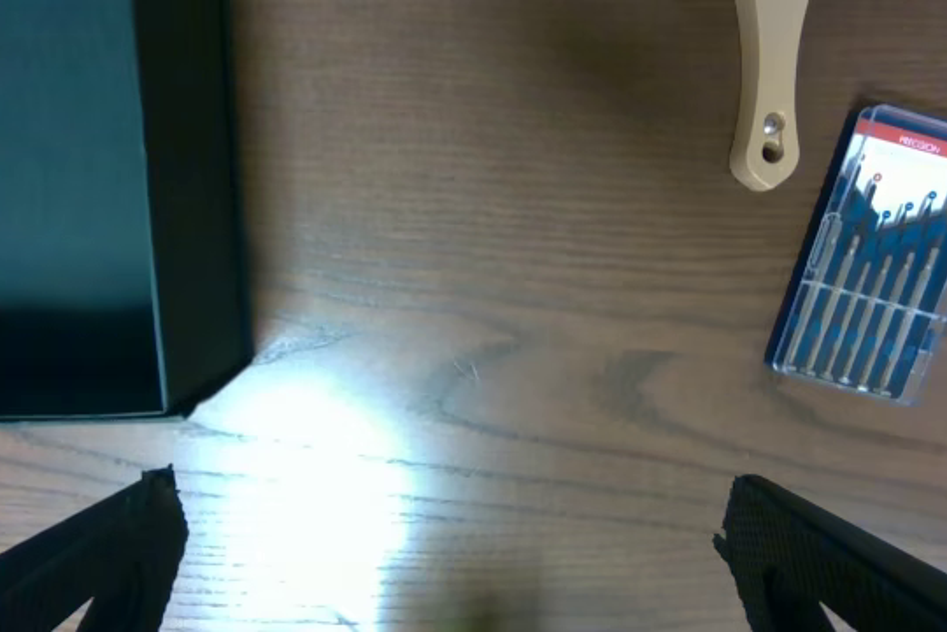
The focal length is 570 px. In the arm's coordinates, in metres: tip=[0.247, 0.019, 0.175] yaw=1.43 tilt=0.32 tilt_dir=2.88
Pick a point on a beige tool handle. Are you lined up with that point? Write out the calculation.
Beige tool handle: pixel (776, 72)
Spot straight below the gripper: (435, 341)
Error right in the image ≈ 0.150 m
Error up in the image ≈ 0.124 m
Image right, in the arm's axes = (cos(yaw), sin(yaw)) = (cos(1.43), sin(1.43)) = (0.140, 0.990)
Image up, in the arm's axes = (-sin(yaw), cos(yaw)) = (-0.990, 0.140)
Move = error right * image right + error up * image up = 0.150 * (0.140, 0.990) + 0.124 * (-0.990, 0.140) = (-0.102, 0.166) m
New position = tip + move = (0.247, 0.019) + (-0.102, 0.166) = (0.145, 0.185) m
Length of the move = sqrt((-0.102)^2 + 0.166^2) = 0.195 m
Lined up (within 0.02 m)? 0.195 >= 0.02, so no
